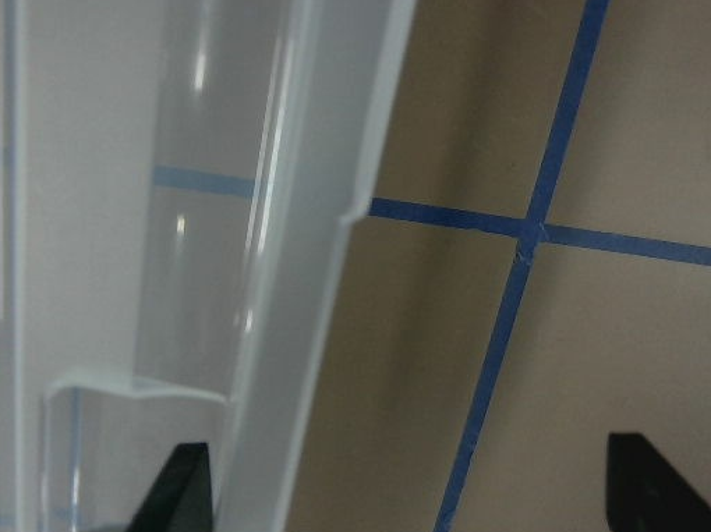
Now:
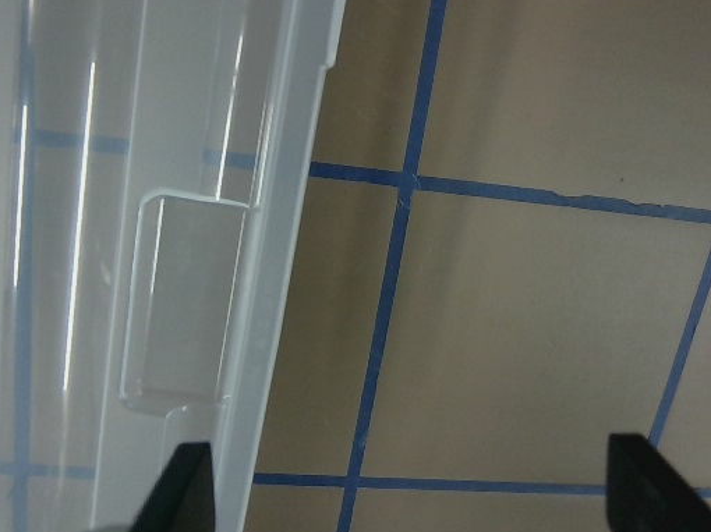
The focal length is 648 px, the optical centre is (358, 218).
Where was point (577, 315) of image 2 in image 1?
out of view
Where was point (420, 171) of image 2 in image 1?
[549, 220]
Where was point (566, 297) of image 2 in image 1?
out of view
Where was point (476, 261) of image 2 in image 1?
[612, 332]
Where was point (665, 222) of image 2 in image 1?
out of view
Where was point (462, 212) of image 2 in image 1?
[600, 272]
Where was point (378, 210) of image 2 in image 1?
[488, 266]
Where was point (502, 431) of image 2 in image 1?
hidden
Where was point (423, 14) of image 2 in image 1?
[574, 11]
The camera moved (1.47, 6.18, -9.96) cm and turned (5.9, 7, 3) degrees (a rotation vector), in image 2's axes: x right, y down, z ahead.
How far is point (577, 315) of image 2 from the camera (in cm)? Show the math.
In image 1: out of view, so can't triangulate
Estimated depth ≈ 47.9 cm
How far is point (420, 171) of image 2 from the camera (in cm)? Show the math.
In image 1: (549, 220)
Lens distortion: small
With the camera's turn undone = (549, 220) rotated by (-5.9, -7, -3) degrees = (468, 278)
Shift in y = 278 - 171 = 107 px
Pixels from centre = 278 - 218 = 60 px
Depth = (focal length × move down - pixels from centre × move ahead) / shift = (648 × 6.18 - 60 × (-9.96)) / 107 = (4004.64 - (-597.6)) / 107 = 4602.24 / 107 = 43.0 cm
